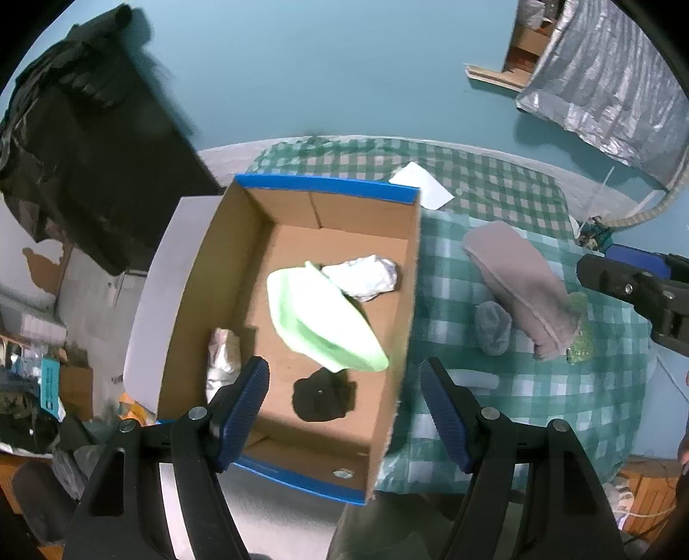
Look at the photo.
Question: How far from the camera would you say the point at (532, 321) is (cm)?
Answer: 26.1 centimeters

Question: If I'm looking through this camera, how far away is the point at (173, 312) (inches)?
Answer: 13.8 inches

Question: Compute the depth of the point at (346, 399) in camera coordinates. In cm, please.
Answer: 28.0 centimeters

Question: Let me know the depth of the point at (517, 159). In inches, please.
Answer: 28.2 inches

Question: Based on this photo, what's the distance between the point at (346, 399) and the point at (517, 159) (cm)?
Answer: 97.0 centimeters

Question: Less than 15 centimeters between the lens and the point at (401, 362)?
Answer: no

